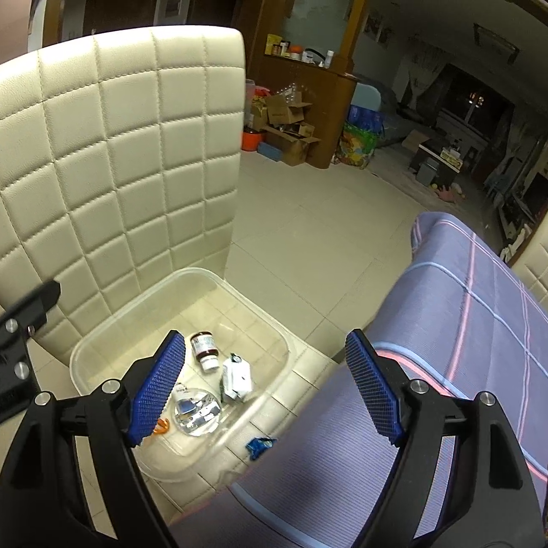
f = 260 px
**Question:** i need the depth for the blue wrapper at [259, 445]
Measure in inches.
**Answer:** 13.9 in

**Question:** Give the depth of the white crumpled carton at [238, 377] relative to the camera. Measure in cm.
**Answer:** 35.0 cm

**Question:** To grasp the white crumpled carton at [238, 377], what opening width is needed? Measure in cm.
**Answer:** 4.3 cm

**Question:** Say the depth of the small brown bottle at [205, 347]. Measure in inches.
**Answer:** 17.0 in

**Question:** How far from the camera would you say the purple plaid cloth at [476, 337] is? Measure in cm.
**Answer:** 22.0 cm

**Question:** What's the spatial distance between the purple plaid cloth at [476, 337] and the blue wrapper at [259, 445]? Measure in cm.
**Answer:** 35.4 cm

